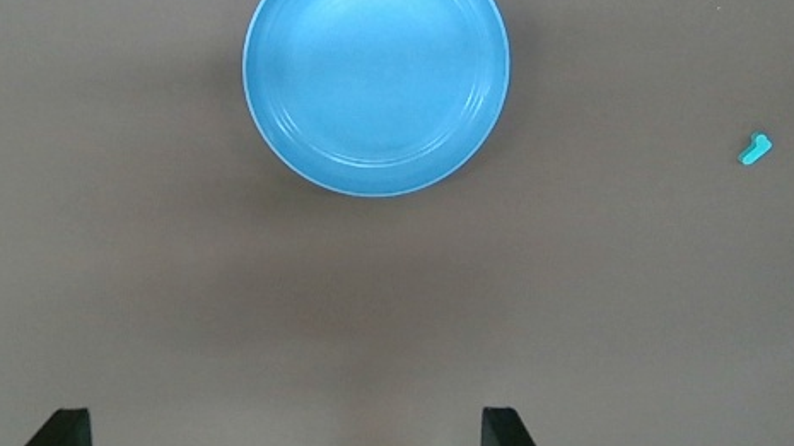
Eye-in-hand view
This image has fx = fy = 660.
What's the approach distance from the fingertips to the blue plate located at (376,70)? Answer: 0.355 m.
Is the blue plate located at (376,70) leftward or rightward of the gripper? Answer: Right.
